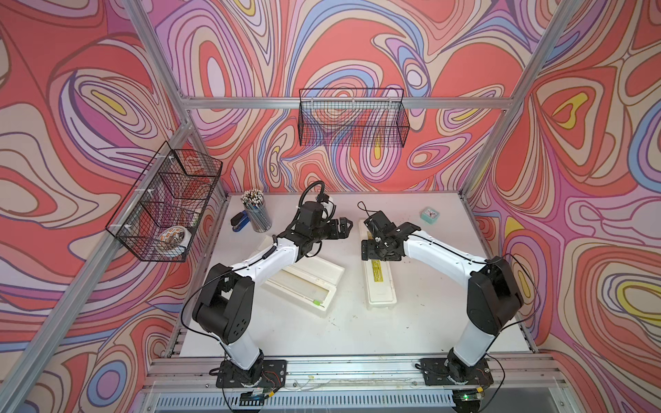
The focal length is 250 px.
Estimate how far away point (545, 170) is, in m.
0.786
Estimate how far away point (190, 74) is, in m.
0.849
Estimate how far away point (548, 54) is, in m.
0.778
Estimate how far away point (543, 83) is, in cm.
80.5
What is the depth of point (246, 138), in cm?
104.1
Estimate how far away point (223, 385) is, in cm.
72.5
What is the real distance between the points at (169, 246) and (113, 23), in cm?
59.1
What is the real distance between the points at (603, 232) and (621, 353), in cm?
28.1
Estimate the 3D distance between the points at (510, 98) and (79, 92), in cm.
125.5
